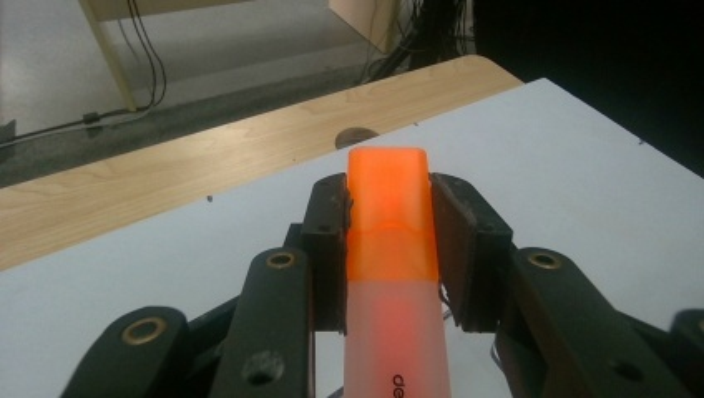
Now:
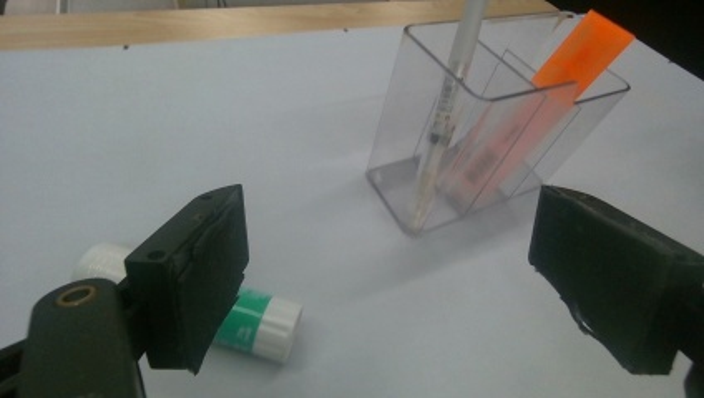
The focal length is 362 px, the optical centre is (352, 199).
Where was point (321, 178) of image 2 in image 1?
out of view
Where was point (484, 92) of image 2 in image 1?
out of view
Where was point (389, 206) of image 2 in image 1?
out of view
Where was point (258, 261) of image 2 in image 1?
out of view
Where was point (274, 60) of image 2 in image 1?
[91, 294]
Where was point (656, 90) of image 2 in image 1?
[631, 198]
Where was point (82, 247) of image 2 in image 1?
out of view
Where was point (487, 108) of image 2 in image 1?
out of view
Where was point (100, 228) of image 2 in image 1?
out of view
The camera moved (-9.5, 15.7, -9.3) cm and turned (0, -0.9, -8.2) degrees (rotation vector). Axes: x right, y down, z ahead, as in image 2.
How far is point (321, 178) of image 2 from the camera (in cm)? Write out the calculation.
Same point in image 1: out of view, so can't triangulate
Depth by eye ≈ 23.7 cm
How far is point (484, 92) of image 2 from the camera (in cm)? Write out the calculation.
Same point in image 1: out of view, so can't triangulate
Depth by eye ≈ 22.5 cm
